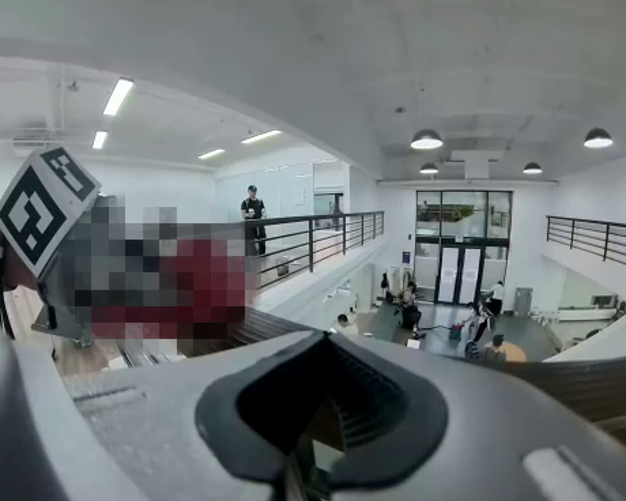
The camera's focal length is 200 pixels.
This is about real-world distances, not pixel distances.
Distance, point (362, 128) to point (426, 60)? 2.06 meters.
Is point (426, 60) nearer to the point the photo was taken from than point (508, 306)? Yes.
Identify whichever of point (177, 200) and point (362, 128) lies farther from the camera. Point (177, 200).
What's the camera depth reading for point (189, 154)? 6.04 meters.
How far into the scene is point (274, 196), counting from the camera? 5.71 meters.
what depth is point (385, 157) at 6.48 meters.
Estimate the true distance between point (177, 200) and point (189, 154). 1.62 meters.
Estimate the real-world distance between point (508, 306) and point (385, 157). 7.06 meters.
